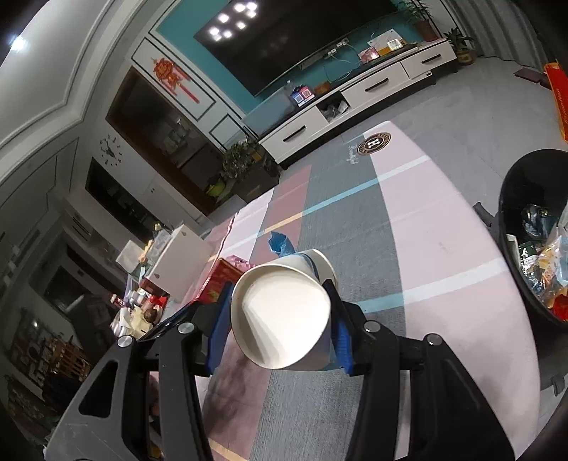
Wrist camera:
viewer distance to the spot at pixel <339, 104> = 1.584 m.
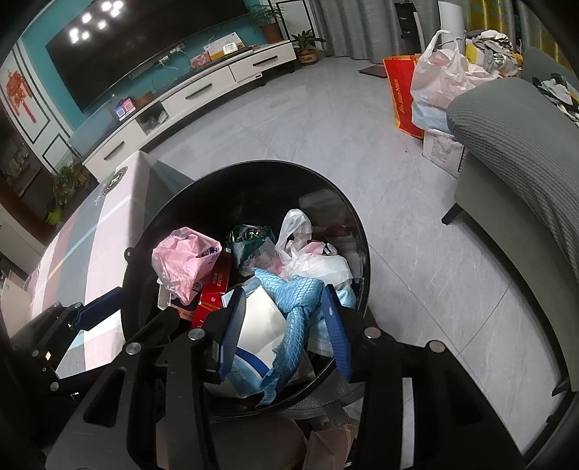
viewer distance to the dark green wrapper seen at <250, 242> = 0.241 m.
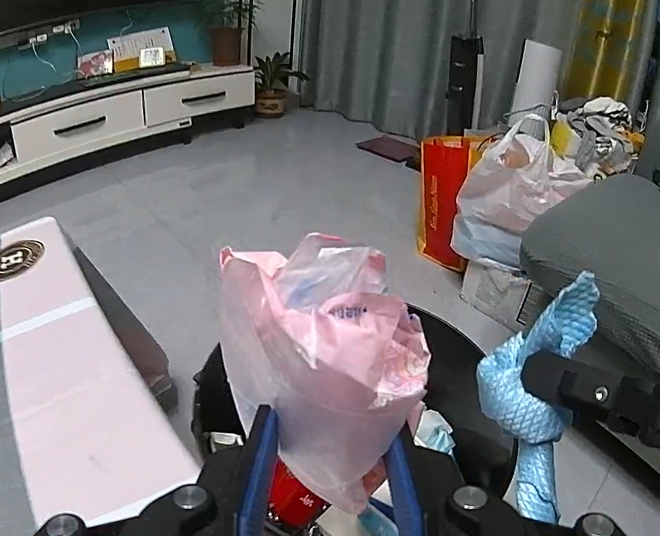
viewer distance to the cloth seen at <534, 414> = 0.156 m.
